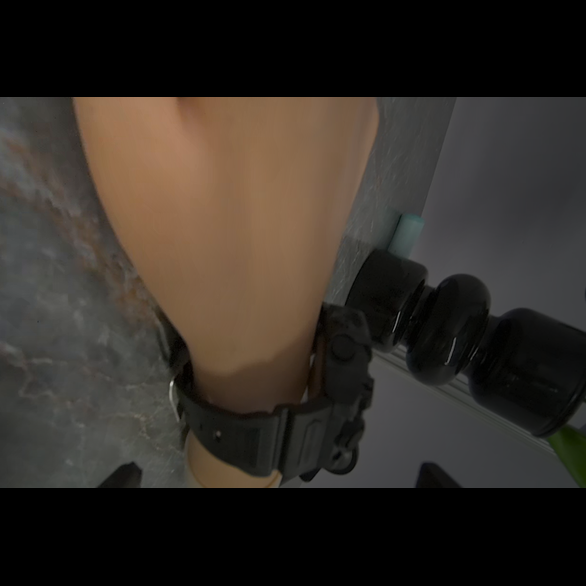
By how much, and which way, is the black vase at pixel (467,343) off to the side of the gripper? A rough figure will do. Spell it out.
one hundred sixty-eight millimetres right

